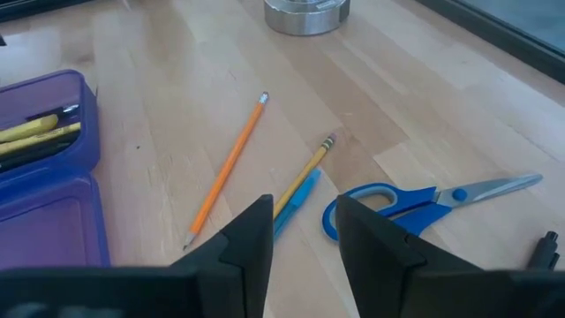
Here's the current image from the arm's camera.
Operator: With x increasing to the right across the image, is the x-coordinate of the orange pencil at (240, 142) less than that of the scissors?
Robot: Yes
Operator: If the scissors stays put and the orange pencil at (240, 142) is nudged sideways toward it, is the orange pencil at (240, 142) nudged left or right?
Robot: Right
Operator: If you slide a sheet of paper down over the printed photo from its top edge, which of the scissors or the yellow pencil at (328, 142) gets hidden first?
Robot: The yellow pencil
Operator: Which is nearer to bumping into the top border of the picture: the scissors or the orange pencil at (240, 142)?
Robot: The orange pencil
